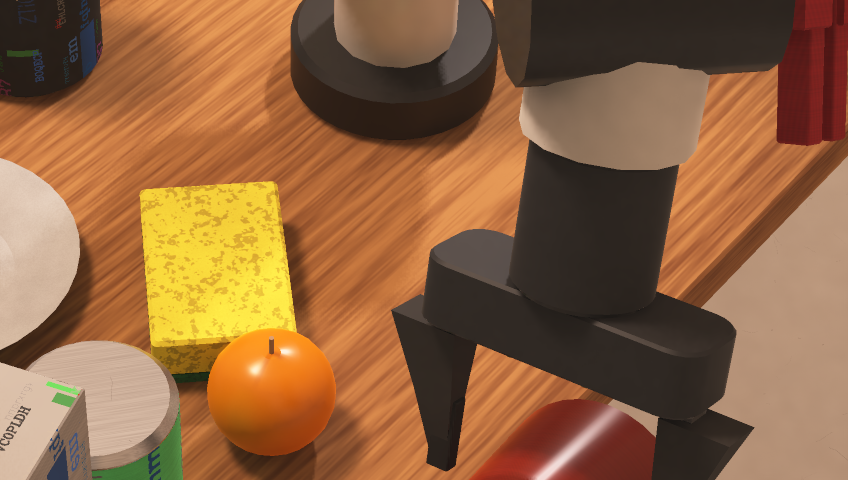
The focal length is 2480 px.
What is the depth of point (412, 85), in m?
1.339
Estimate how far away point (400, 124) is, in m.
1.346
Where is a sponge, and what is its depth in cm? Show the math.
Location: (212, 271)
Opposite edges: (146, 287), (288, 276)
Size in pixels = sqrt((288 - 146)^2 + (287 - 276)^2) = 142 px
Actual size ≈ 7.1 cm
Distance from the camera = focal length * actual size / size in pixels = 2480 * 7.1 / 142 = 124.0 cm
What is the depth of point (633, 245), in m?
0.930
